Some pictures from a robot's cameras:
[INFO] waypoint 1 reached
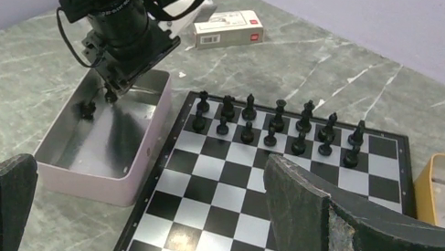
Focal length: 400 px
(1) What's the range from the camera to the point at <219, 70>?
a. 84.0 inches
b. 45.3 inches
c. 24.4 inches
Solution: c.
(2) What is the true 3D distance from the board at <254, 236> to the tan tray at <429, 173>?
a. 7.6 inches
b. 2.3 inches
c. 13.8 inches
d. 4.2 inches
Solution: a.
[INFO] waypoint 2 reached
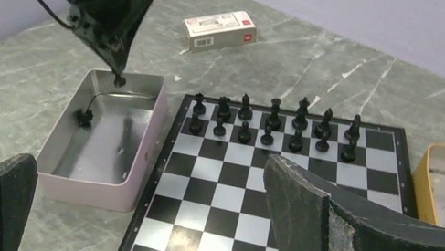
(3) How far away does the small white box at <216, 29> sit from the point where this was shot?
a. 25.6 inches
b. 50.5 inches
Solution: a.
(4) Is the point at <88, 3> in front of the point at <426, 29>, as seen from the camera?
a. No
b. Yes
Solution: b.
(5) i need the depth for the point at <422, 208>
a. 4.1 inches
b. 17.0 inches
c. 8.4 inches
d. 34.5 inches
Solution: b.
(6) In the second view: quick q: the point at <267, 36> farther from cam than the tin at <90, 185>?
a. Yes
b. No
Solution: a.
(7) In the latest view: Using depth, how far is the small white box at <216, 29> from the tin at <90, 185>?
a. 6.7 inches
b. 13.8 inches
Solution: b.
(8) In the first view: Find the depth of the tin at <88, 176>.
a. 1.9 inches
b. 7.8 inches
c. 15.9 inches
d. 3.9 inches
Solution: c.
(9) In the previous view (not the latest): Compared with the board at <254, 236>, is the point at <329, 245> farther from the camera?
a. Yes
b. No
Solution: b.
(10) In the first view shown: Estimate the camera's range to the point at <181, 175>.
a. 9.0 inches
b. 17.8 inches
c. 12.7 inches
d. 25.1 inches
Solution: b.
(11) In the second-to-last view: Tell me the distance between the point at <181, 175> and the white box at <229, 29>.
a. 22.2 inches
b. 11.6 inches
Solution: b.
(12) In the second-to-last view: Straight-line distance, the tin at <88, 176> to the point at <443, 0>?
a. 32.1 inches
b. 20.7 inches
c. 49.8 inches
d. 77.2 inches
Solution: b.
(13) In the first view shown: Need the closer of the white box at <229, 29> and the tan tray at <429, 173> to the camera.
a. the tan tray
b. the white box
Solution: a.
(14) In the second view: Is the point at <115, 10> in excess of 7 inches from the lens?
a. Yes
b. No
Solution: a.
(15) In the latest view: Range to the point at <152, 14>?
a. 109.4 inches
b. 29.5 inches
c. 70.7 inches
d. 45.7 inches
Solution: b.
